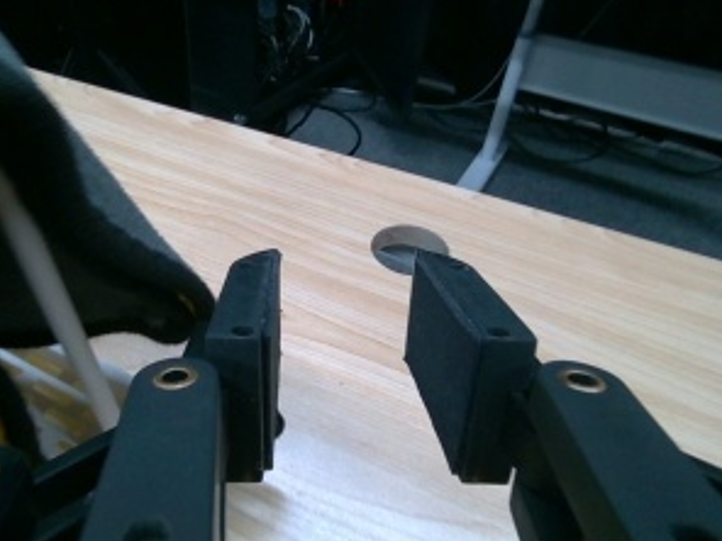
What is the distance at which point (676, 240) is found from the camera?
145.9 cm

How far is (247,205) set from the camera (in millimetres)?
366

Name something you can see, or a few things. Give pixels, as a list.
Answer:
- white rod (30, 266)

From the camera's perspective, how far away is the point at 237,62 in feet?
4.824

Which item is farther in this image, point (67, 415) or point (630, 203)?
point (630, 203)

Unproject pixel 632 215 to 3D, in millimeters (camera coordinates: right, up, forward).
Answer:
(728, 148, 1521)

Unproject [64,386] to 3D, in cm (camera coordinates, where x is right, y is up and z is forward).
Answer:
(-13.8, -5.4, 23.2)

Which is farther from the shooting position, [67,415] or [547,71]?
[547,71]

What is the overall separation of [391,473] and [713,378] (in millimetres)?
181

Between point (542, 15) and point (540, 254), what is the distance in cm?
124.9

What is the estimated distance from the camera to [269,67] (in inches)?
64.39

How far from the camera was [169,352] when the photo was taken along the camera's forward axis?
26.7cm

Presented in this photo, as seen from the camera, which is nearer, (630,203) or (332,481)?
(332,481)

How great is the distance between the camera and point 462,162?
1.657 metres

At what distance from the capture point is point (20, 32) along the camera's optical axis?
1230 mm

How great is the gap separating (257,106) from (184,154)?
1.265 meters

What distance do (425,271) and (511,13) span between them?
187.4 centimetres

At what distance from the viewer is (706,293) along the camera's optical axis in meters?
0.343
